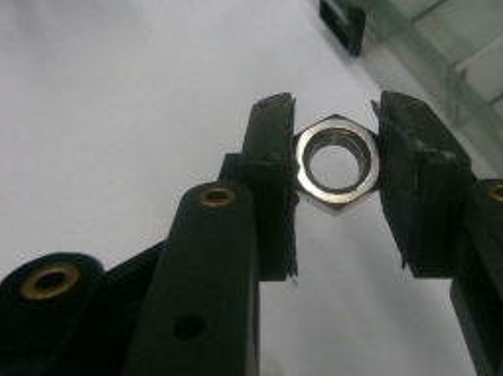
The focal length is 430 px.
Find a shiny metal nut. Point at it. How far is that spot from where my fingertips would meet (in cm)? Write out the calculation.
Where the fingertips would meet: pixel (339, 164), depth ≈ 11.2 cm
Shiny metal nut: pixel (336, 132), depth ≈ 9.3 cm
Ahead = object depth - fingertip depth = 9.3 - 11.2 = -1.9 cm
Right of the fingertips ≈ -0.2 cm
Down from the fingertips ≈ -0.8 cm
Distance = sqrt(ahead^2 + right^2 + down^2) = sqrt((-1.9)^2 + (-0.2)^2 + (-0.8)^2) = 2.1 cm
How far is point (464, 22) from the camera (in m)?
0.17
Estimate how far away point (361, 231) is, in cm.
15.2
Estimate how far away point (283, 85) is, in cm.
18.5
